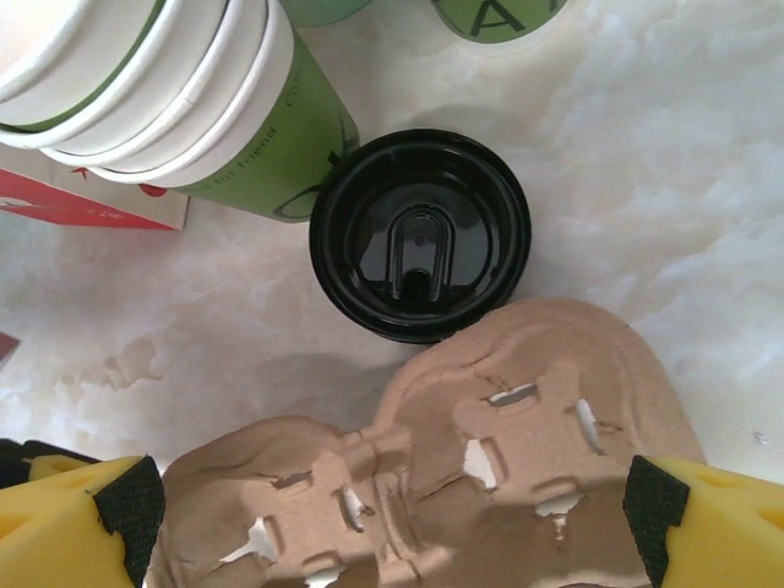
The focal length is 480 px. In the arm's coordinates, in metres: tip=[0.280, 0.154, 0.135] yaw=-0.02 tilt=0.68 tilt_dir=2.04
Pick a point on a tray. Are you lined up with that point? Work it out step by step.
Tray: at (490, 453)
Going straight down, the gripper lands at: (490, 419)
Error right in the picture ≈ -0.001 m
Error up in the picture ≈ -0.015 m
Picture right, in the arm's axes = (cos(yaw), sin(yaw)) = (cos(-0.02), sin(-0.02)) = (1.000, -0.020)
Picture up, in the arm's axes = (-sin(yaw), cos(yaw)) = (0.020, 1.000)
Move = error right * picture right + error up * picture up = -0.001 * (1.000, -0.020) + (-0.015) * (0.020, 1.000) = (-0.001, -0.015) m
Target = tip + move = (0.280, 0.154) + (-0.001, -0.015) = (0.279, 0.139) m
Length of the move = sqrt((-0.001)^2 + (-0.015)^2) = 0.015 m
Lined up (within 0.02 m)? 0.015 < 0.02, so yes
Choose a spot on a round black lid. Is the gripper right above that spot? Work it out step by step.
Round black lid: at (420, 233)
Going straight down, the gripper lands at: (490, 419)
Error right in the picture ≈ -0.025 m
Error up in the picture ≈ 0.078 m
Picture right, in the arm's axes = (cos(yaw), sin(yaw)) = (cos(-0.02), sin(-0.02)) = (1.000, -0.020)
Picture up, in the arm's axes = (-sin(yaw), cos(yaw)) = (0.020, 1.000)
Move = error right * picture right + error up * picture up = -0.025 * (1.000, -0.020) + 0.078 * (0.020, 1.000) = (-0.023, 0.079) m
Target = tip + move = (0.280, 0.154) + (-0.023, 0.079) = (0.257, 0.233) m
Length of the move = sqrt((-0.023)^2 + 0.079^2) = 0.082 m
Lined up (within 0.02 m)? 0.082 >= 0.02, so no
